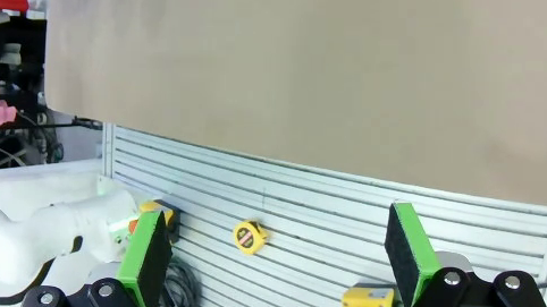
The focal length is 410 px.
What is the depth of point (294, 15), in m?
0.51
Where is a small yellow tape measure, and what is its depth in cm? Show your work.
Pixel: (250, 237)
Opposite edges: (237, 224), (260, 247)
Size in the image = sqrt((260 - 237)^2 + (247 - 224)^2) = 33 px
Real size: about 5.8 cm
Distance from the camera = focal length * real size / size in the image = 410 * 5.8 / 33 = 72.1 cm
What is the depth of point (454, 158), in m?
0.40
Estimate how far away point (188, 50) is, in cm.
62.1
